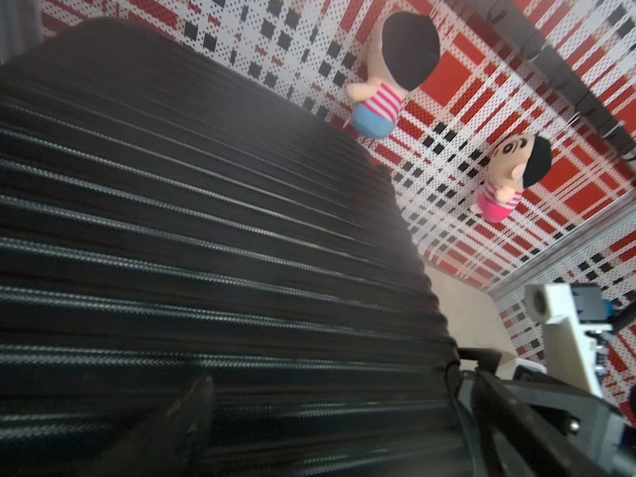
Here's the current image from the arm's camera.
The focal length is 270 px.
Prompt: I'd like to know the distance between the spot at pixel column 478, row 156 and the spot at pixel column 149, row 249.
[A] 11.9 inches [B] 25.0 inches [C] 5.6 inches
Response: B

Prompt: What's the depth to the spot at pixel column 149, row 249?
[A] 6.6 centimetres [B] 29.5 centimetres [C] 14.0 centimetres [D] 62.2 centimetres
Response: C

